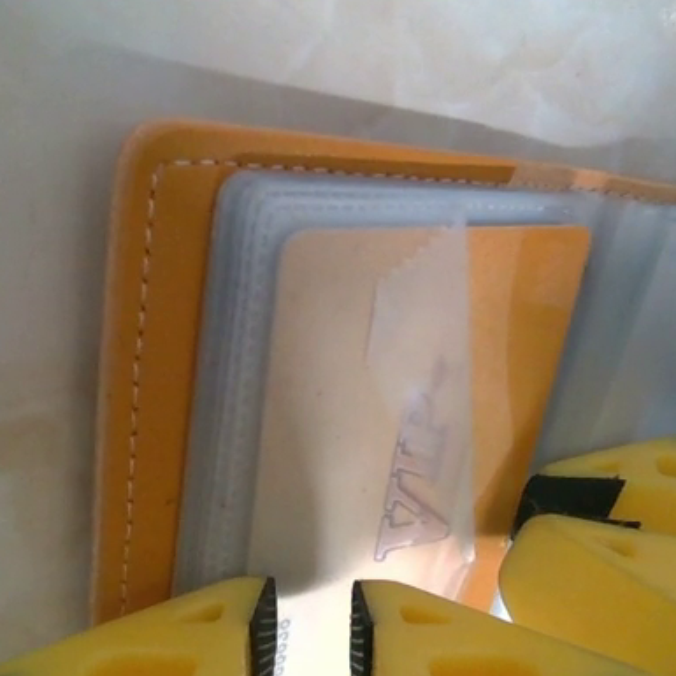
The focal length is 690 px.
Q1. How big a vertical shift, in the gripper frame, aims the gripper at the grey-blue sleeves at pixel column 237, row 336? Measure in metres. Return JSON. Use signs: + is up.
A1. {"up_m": 0.041}

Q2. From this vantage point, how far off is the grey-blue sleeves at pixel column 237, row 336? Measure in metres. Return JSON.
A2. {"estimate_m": 0.076}

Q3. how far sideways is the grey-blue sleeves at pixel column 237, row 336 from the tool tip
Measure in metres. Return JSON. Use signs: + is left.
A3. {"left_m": 0.008}

